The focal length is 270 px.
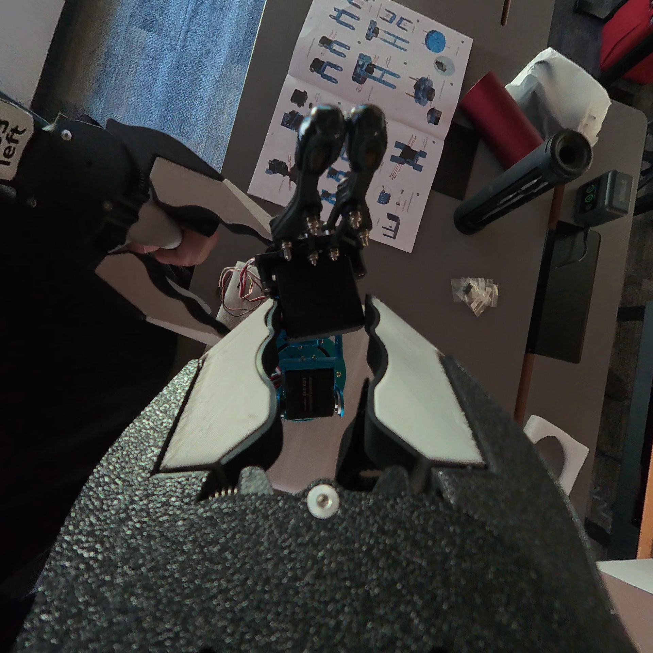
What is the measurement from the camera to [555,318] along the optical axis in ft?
1.653

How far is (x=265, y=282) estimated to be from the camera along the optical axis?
0.461 ft

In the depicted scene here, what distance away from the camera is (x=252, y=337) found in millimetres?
101

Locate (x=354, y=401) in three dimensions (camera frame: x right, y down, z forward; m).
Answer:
(0.045, 0.122, 0.443)

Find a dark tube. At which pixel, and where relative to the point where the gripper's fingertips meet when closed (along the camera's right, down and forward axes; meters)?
[523, 183], offset (0.252, -0.167, 0.197)

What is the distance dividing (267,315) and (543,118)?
25.25 inches

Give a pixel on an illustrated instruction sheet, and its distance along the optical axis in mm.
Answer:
(381, 95), 462 mm

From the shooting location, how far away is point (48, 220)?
0.158m

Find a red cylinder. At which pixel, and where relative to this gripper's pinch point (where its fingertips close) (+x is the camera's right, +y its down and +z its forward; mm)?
[495, 116], offset (277, -329, 297)

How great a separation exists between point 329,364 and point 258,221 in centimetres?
11.9

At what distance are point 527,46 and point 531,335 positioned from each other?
41.49 inches

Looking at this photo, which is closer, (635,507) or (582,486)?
(582,486)

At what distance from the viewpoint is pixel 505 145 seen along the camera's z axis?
1.524 feet

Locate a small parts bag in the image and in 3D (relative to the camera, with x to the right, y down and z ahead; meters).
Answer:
(475, 293), at (0.258, -0.057, 0.475)

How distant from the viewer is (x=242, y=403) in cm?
7.6

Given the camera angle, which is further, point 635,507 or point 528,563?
point 635,507

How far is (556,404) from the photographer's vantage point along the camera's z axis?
497 millimetres

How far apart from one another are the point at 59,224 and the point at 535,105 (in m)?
0.676

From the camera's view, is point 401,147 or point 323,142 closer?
point 323,142

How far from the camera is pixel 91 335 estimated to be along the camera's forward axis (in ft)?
0.893

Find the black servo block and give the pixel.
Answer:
(318, 300)

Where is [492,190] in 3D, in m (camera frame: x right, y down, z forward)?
(0.237, -0.194, 0.392)
